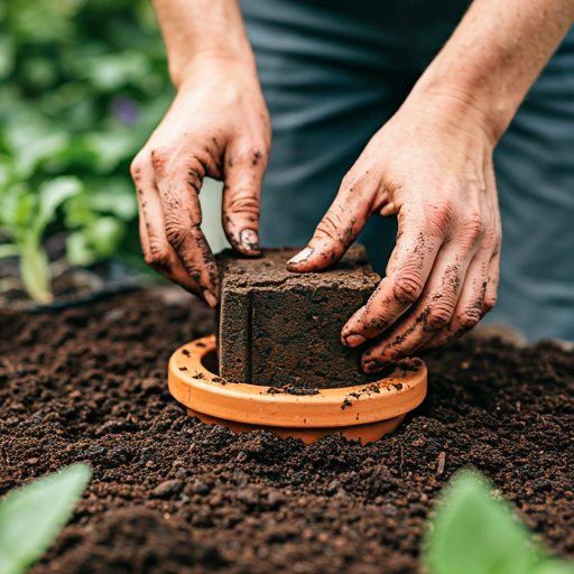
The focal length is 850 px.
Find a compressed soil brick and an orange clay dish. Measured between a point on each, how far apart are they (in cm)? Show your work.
Compressed soil brick: pixel (290, 320), depth ≈ 52.2 cm
Orange clay dish: pixel (292, 407), depth ≈ 49.6 cm
Offset across the image ≈ 5.0 cm
Depth offset = 52.2 − 49.6 = 2.6 cm
Total distance = √(offset across the image² + depth offset²) = √(5.0² + 2.6²) = 5.6 cm
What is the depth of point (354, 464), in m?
0.496
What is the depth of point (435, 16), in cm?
72.4
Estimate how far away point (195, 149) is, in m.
0.554
